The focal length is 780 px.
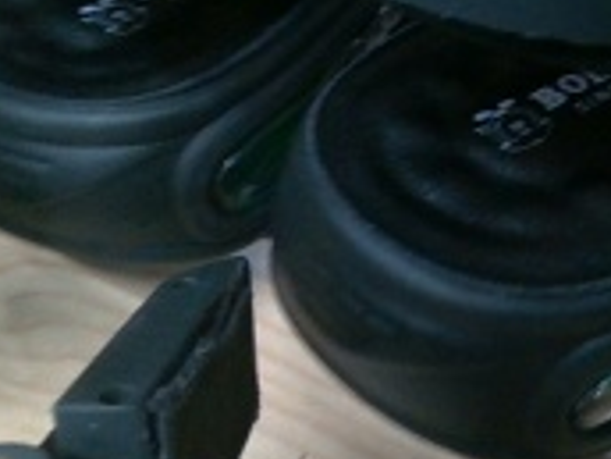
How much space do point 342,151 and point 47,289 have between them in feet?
0.257

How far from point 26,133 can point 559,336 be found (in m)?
0.085

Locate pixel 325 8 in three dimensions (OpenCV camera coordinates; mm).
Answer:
(4, -37, 134)

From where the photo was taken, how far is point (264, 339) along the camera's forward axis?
14.3cm

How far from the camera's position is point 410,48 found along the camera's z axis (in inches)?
4.78

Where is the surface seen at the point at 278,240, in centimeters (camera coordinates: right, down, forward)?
(-0.3, 0.2, 11.1)

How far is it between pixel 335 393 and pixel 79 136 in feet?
0.191

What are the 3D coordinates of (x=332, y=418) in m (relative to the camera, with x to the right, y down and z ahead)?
(0.005, 0.032, 0.131)

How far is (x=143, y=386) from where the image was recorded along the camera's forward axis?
0.067 meters

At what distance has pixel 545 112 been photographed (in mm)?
109

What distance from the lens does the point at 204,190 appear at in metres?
0.129

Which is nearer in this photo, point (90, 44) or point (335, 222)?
point (335, 222)

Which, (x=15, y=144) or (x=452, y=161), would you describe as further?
(x=15, y=144)

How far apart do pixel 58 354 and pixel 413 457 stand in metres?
0.069

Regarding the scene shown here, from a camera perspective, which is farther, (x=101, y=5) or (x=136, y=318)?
(x=101, y=5)

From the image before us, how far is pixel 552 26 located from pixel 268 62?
0.063 meters

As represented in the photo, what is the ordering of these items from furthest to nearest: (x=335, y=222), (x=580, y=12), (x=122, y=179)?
(x=122, y=179), (x=335, y=222), (x=580, y=12)

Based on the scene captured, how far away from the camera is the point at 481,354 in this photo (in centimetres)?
9.2

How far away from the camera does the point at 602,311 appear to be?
0.090m

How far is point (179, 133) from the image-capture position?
0.408 feet

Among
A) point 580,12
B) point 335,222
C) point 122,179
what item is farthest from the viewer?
point 122,179

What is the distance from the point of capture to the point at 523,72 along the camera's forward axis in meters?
0.115

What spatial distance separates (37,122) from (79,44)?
0.058 ft
